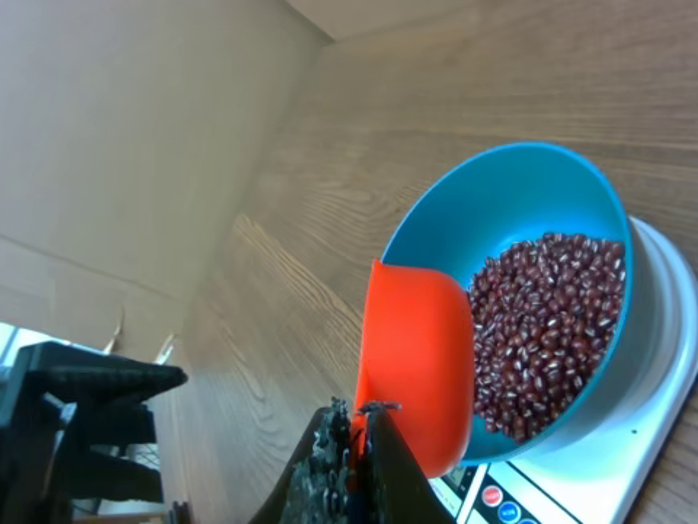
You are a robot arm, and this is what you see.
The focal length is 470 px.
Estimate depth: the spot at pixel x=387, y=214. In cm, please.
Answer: 52cm.
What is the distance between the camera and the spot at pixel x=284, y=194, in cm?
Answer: 80cm.
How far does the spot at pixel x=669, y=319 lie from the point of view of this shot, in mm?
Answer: 218mm.
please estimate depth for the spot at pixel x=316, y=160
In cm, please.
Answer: 75cm.
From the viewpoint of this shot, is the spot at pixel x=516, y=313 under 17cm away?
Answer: No.
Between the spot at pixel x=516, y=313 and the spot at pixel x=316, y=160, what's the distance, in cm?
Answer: 54cm.
